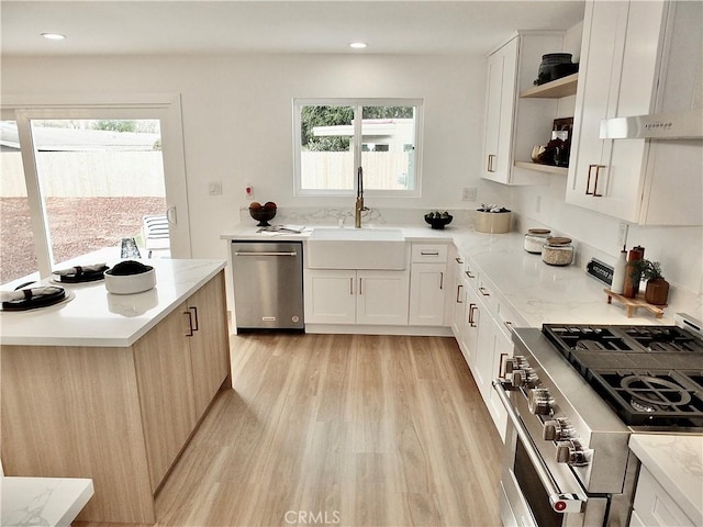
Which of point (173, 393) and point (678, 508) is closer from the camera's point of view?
point (678, 508)

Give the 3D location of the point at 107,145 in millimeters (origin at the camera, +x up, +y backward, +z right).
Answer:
(1095, -4289, -2267)

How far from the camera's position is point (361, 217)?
428 centimetres

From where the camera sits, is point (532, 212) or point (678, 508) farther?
point (532, 212)

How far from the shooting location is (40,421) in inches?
72.8

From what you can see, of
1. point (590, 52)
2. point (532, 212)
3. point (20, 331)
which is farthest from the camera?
point (532, 212)

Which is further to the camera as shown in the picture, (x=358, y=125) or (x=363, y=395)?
(x=358, y=125)

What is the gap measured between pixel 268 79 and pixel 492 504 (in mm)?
3596

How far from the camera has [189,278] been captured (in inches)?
96.3

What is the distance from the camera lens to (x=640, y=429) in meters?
1.18

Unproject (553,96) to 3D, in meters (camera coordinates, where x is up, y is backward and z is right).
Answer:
(1.12, -3.08, 1.34)

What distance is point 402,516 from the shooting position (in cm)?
201

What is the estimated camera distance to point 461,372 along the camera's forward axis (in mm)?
3322

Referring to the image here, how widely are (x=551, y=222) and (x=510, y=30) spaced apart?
1334mm

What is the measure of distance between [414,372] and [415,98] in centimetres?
235

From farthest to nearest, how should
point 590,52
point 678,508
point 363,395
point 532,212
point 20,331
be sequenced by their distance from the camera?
point 532,212 → point 363,395 → point 590,52 → point 20,331 → point 678,508

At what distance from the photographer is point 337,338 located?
391cm

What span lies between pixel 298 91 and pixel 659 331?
3.33m

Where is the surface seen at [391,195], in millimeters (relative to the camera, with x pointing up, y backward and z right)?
(627, -4289, 372)

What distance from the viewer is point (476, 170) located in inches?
164

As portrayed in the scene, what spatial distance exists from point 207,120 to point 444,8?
7.77 feet

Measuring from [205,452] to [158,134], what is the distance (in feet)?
9.84

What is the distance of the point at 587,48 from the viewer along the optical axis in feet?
7.06
